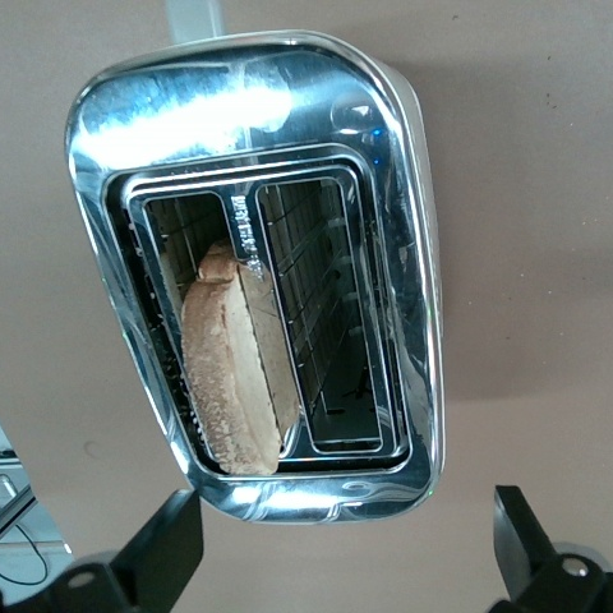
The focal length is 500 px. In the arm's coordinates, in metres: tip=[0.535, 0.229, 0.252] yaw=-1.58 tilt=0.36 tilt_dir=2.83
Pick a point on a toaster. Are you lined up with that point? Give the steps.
Toaster: at (271, 147)
Going straight down, the gripper lands at: (378, 373)
Gap right in the picture ≈ -0.040 m
Gap up in the picture ≈ 0.104 m
Picture right, in the arm's axes = (cos(yaw), sin(yaw)) = (cos(-1.58), sin(-1.58)) = (-0.009, -1.000)
Picture up, in the arm's axes = (-sin(yaw), cos(yaw)) = (1.000, -0.009)
Move = gap right * picture right + gap up * picture up = -0.040 * (-0.009, -1.000) + 0.104 * (1.000, -0.009) = (0.104, 0.039) m
Target = tip + move = (0.535, 0.229) + (0.104, 0.039) = (0.639, 0.268) m
Length of the move = sqrt(0.104^2 + 0.039^2) = 0.111 m
Lined up (within 0.02 m)? 0.111 >= 0.02, so no
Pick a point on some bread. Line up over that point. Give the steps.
Bread: at (234, 348)
Going straight down, the gripper lands at: (378, 373)
Gap right in the picture ≈ -0.054 m
Gap up in the picture ≈ 0.029 m
Picture right, in the arm's axes = (cos(yaw), sin(yaw)) = (cos(-1.58), sin(-1.58)) = (-0.009, -1.000)
Picture up, in the arm's axes = (-sin(yaw), cos(yaw)) = (1.000, -0.009)
Move = gap right * picture right + gap up * picture up = -0.054 * (-0.009, -1.000) + 0.029 * (1.000, -0.009) = (0.029, 0.054) m
Target = tip + move = (0.535, 0.229) + (0.029, 0.054) = (0.564, 0.283) m
Length of the move = sqrt(0.029^2 + 0.054^2) = 0.061 m
Already lined up (within 0.02 m)? 0.061 >= 0.02, so no
